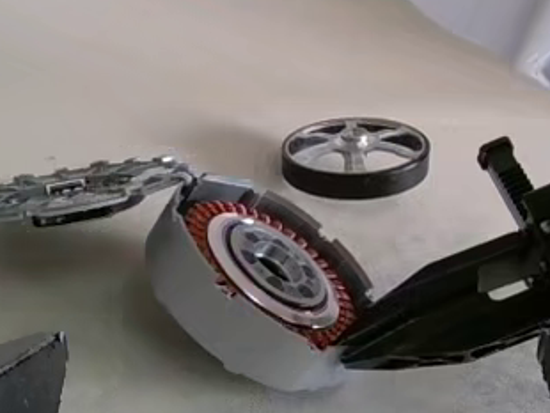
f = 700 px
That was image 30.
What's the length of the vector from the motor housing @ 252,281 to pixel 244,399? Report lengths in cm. 4.2 cm.
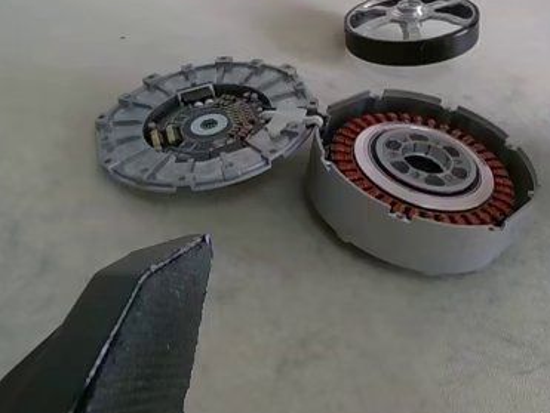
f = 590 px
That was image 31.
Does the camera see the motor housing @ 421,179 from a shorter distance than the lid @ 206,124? Yep.
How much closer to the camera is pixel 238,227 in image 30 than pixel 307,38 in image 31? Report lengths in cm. 8.7 cm.
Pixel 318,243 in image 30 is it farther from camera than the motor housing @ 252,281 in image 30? Yep.
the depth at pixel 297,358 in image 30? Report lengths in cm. 23.3 cm.
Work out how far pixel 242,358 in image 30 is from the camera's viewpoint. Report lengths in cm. 23.3 cm.
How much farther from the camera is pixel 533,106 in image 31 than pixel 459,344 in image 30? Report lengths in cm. 10.6 cm.
